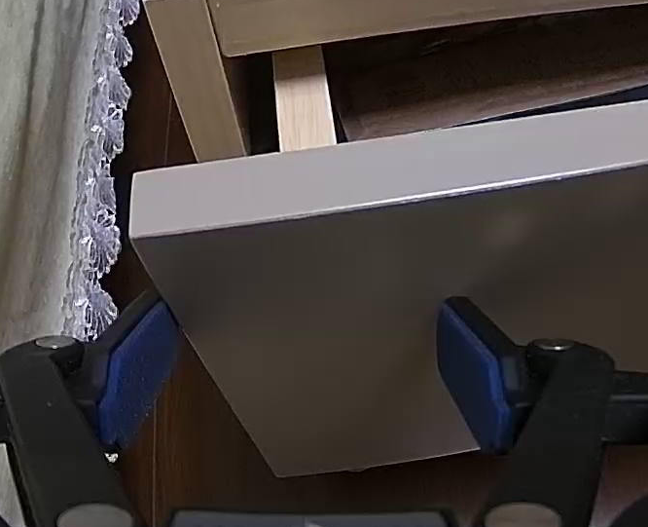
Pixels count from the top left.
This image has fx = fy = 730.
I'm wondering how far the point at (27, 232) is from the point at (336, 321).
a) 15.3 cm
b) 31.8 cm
b
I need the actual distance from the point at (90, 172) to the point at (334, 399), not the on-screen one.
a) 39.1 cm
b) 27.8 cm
a
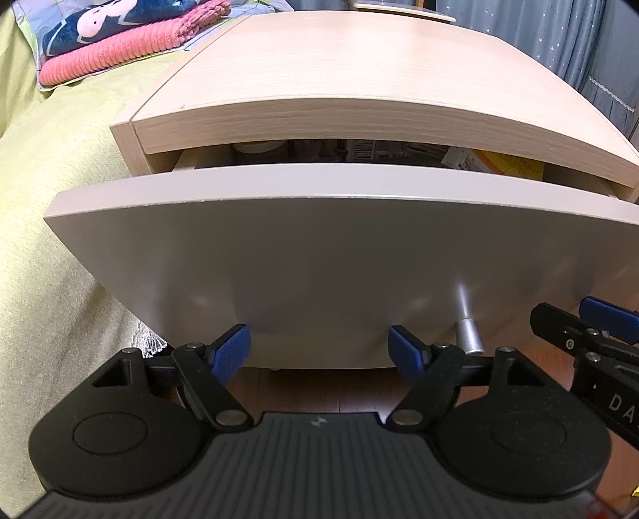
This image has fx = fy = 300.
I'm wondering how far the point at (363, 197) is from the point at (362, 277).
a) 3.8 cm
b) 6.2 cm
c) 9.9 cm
a
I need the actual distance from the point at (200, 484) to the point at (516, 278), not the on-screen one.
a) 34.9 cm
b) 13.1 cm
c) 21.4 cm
b
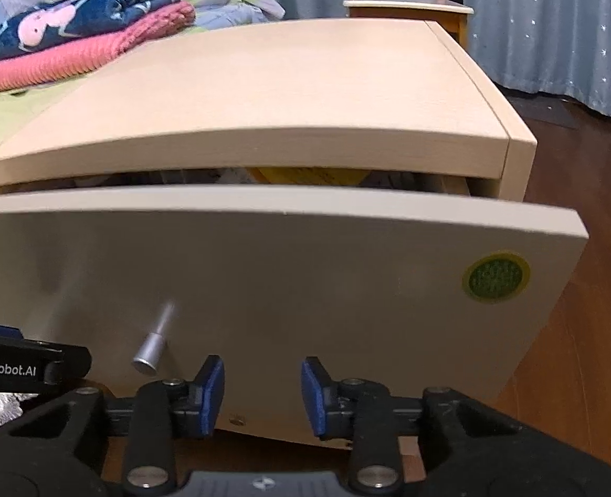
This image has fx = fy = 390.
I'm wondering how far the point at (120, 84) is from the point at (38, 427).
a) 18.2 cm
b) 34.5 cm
b
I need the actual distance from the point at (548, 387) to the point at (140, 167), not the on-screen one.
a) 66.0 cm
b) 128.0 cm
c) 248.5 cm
a
